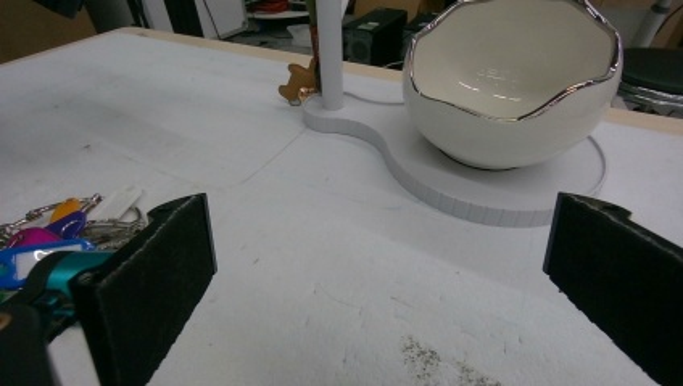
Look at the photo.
So how far is the spot at [538, 76] from the spot at [78, 34] (cm)? 207.3 cm
So how far is the spot at [587, 129] from the spot at [593, 68] (cm)? 4.4 cm
So how far is the spot at [616, 283] from the spot at [569, 185] (cm)? 19.5 cm
camera to the spot at [616, 283] distance pls
Report lengths in cm. 7.3 cm
From the viewpoint of this shot, is the spot at [488, 42] under 10 cm away? True or false? false
Need to know if the spot at [593, 68] is further from the camera than the spot at [78, 34]. True or false? false
